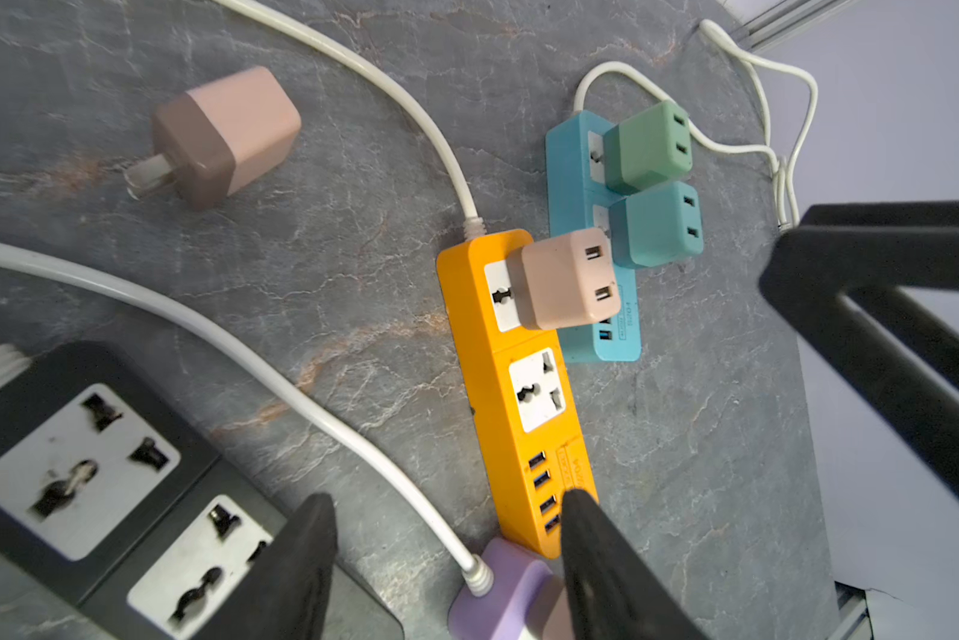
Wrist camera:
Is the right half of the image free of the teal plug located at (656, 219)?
no
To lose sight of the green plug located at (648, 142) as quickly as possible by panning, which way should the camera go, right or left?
left
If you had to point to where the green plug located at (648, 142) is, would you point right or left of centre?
right
